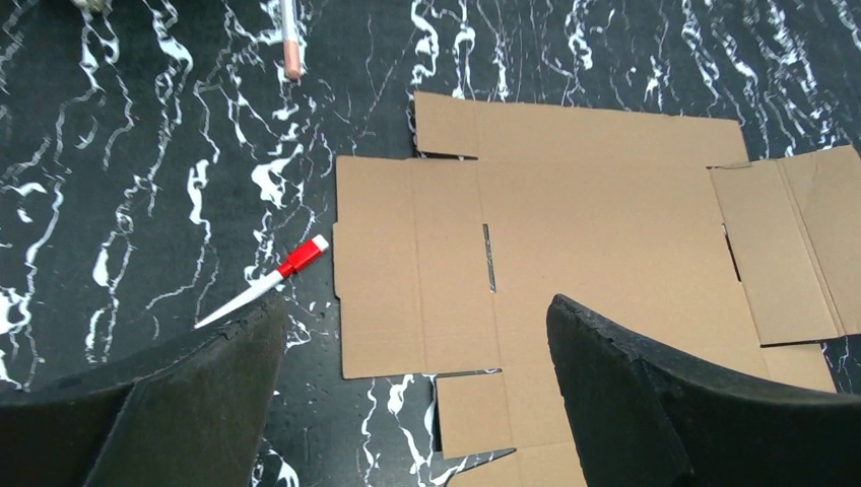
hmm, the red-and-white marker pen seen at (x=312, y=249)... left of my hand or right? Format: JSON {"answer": "left"}
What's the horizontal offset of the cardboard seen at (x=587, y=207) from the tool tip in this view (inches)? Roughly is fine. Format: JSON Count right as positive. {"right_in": 6}
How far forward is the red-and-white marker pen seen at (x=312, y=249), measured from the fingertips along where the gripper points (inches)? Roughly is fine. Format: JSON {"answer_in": 5}
